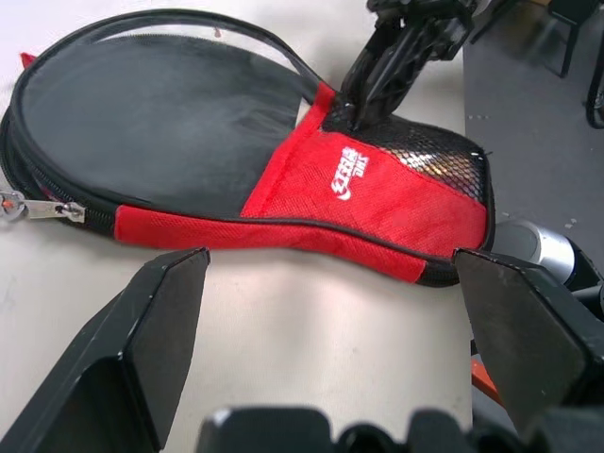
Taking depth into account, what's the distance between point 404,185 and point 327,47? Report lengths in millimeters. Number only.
173
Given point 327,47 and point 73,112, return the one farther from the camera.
point 327,47
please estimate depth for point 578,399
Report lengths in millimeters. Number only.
60
